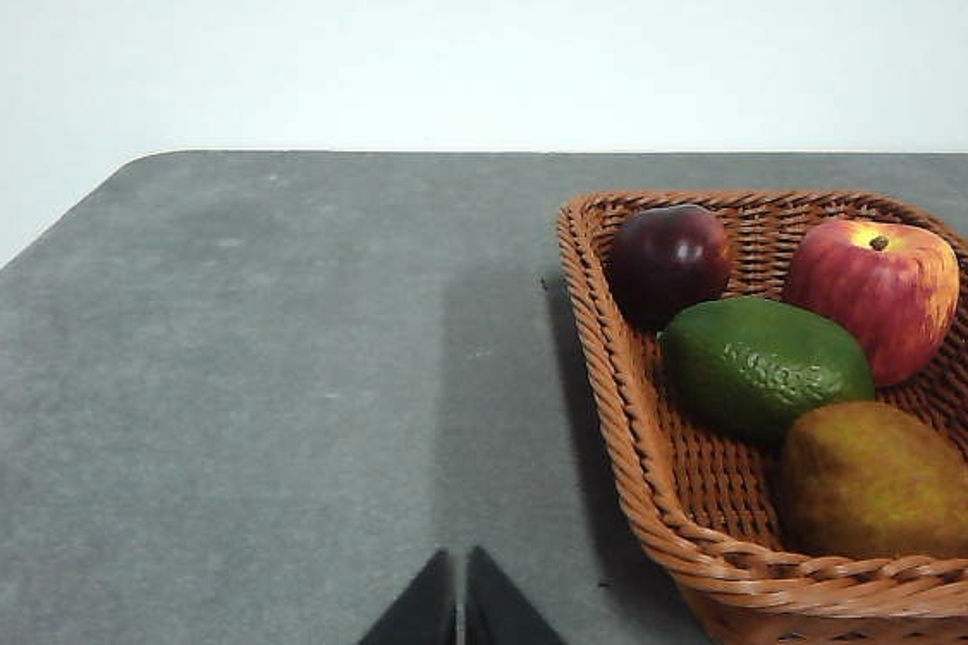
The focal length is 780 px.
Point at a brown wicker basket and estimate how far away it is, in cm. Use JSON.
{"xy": [655, 470], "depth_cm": 22.9}
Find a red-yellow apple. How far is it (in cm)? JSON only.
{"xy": [874, 291], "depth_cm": 32.5}
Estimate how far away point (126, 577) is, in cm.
27.7
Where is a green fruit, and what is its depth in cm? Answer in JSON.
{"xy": [762, 363], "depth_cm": 30.0}
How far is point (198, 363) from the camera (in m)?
0.397
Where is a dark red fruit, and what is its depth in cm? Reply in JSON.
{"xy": [671, 264], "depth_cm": 37.4}
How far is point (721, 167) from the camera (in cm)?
67.6
